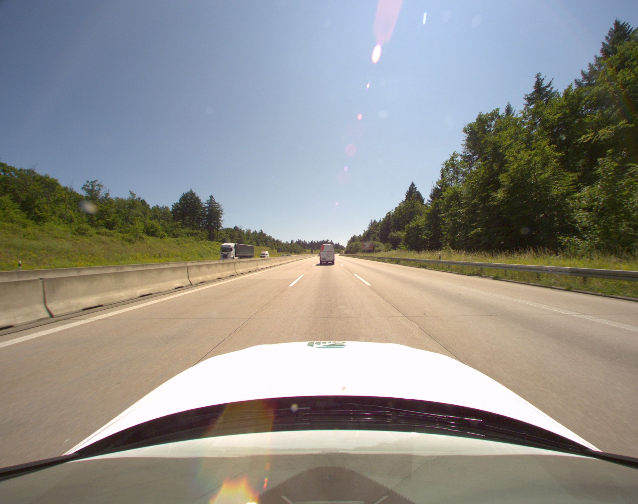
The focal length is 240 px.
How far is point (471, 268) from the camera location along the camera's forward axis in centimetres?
1620

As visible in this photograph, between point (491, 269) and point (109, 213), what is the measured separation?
86.2 meters

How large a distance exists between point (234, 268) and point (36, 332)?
13.1 meters

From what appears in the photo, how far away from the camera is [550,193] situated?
21449mm

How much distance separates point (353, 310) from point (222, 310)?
349 centimetres

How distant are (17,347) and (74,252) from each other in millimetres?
39530

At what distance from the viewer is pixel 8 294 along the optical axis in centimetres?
525

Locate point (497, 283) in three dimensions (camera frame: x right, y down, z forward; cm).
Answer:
(778, 146, 1068)

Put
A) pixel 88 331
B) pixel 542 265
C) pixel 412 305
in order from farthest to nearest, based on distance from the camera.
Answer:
pixel 542 265 > pixel 412 305 > pixel 88 331

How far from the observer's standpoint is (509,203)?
21.6 metres

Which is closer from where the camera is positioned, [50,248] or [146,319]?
[146,319]

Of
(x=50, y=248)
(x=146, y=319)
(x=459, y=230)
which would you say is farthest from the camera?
(x=459, y=230)

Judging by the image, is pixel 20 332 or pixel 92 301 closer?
pixel 20 332

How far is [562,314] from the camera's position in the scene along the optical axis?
17.8ft

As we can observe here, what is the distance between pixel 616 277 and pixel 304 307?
10.2 meters

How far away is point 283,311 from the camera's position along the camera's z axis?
6.17 m

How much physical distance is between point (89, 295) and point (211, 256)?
62345 millimetres

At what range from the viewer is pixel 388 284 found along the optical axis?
36.1ft

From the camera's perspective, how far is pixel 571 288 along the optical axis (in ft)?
28.8

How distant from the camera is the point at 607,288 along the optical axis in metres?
7.77

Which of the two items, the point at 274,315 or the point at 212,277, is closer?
the point at 274,315

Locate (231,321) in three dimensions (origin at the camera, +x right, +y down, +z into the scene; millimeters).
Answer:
(-2051, 1556, 5299)

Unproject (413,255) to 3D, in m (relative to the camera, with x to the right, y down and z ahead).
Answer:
(11.01, 0.63, 29.14)
